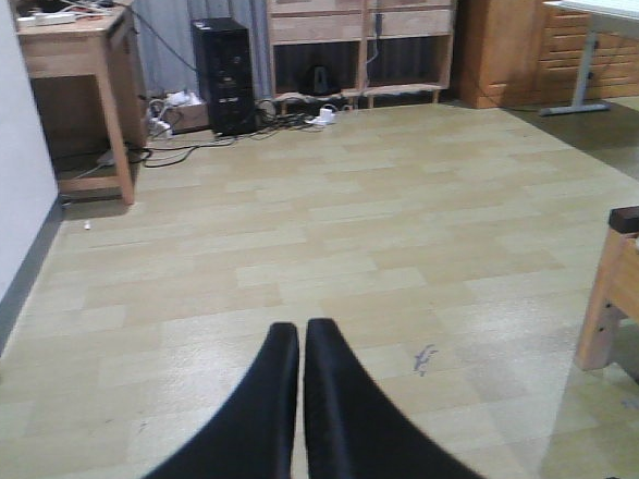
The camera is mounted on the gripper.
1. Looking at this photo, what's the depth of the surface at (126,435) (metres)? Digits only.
1.25
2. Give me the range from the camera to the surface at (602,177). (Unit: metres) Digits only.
2.49
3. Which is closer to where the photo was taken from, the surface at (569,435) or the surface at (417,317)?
surface at (569,435)
